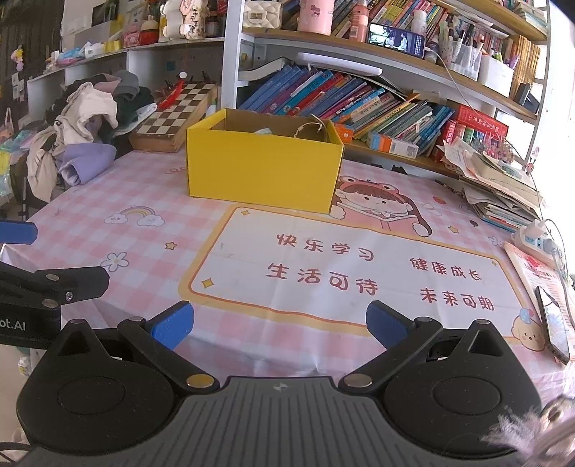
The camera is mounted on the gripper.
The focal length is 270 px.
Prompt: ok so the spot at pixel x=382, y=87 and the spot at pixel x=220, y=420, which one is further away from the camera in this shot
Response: the spot at pixel x=382, y=87

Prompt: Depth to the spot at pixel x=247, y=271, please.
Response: 12.2 inches

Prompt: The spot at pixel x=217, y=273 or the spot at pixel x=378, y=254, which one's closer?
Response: the spot at pixel x=217, y=273

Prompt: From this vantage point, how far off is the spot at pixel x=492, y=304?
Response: 11.6 inches

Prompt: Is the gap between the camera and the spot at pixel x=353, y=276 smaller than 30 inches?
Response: yes

